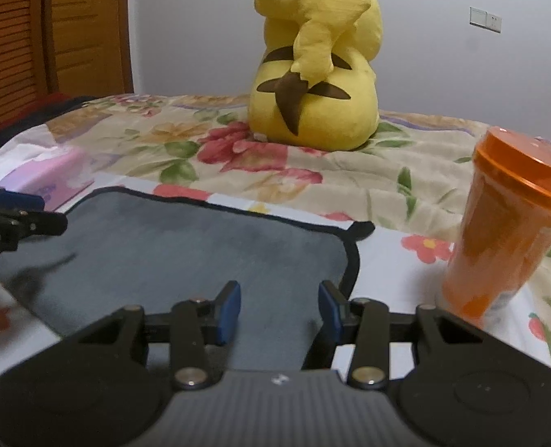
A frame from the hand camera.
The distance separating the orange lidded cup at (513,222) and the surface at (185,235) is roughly 0.248 m.
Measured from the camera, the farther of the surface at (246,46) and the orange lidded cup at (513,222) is the surface at (246,46).
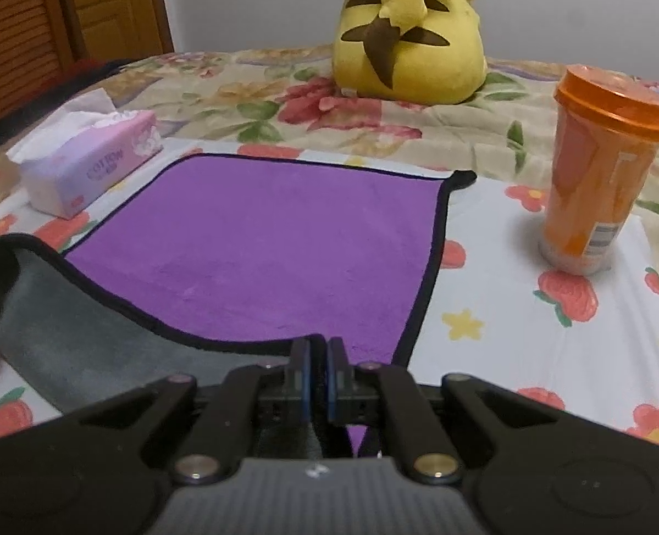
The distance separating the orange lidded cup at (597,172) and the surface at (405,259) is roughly 0.142 m.
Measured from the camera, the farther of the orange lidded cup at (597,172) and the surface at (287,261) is the surface at (287,261).
